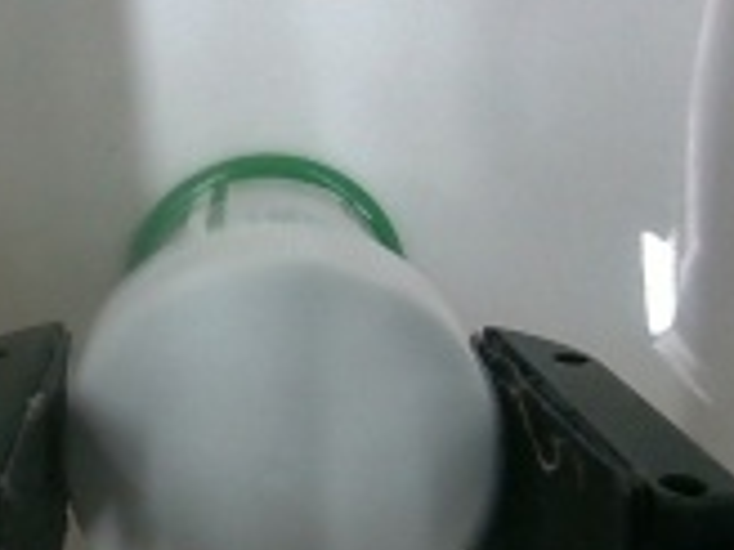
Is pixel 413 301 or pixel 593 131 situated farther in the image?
pixel 593 131

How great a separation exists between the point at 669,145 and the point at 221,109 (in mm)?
61

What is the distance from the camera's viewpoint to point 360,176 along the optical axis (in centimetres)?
13.9

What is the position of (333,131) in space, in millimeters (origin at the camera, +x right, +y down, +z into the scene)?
(-5, -19, 137)

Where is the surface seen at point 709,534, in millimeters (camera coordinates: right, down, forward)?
(25, 20, 77)

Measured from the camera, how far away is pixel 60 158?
0.133m

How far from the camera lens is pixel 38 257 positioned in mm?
137

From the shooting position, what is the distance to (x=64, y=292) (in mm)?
139

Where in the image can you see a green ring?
[270,167]

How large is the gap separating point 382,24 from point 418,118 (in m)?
0.013

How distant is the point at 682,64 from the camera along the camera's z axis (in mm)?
141

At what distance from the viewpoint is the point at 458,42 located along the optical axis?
5.32 inches

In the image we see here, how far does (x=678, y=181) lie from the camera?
0.146 metres

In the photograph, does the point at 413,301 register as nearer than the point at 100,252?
Yes

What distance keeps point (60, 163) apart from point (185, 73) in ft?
0.070

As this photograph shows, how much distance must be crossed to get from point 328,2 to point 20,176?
0.157ft

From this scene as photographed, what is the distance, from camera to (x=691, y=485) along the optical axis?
80mm
